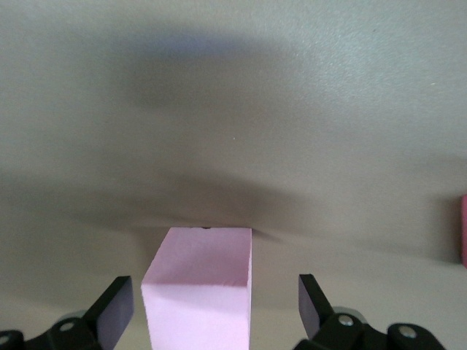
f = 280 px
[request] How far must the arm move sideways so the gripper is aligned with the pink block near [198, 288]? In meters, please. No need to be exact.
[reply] 0.01m left
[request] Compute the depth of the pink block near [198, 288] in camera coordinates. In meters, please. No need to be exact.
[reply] 0.15m
